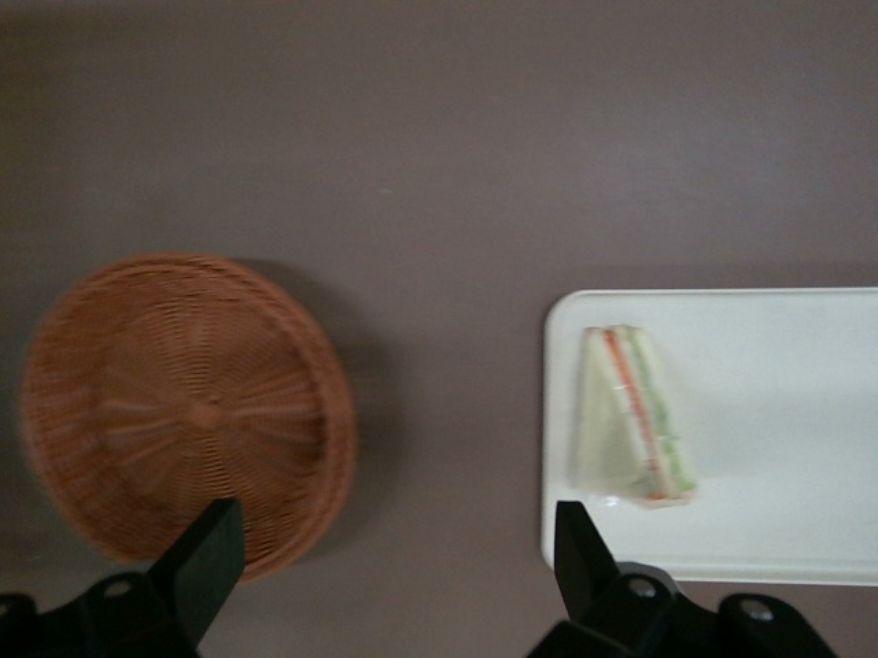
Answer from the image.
Q1. Operator question: is the sandwich on the right of the gripper?
A1. yes

Q2. What left-right shift would put the TCP in line with the basket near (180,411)?
A2. 0.227 m left

Q3. is the tray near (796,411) on the gripper's right side
A3. yes

Q4. tcp to the sandwich along the approach axis, how far
A4. 0.233 m

Q5. Looking down the gripper's axis, how far ahead of the tips is the basket?
A5. 0.318 m

Q6. Quick check: fingertips to the tray, along the approach axis, how far?
A6. 0.283 m

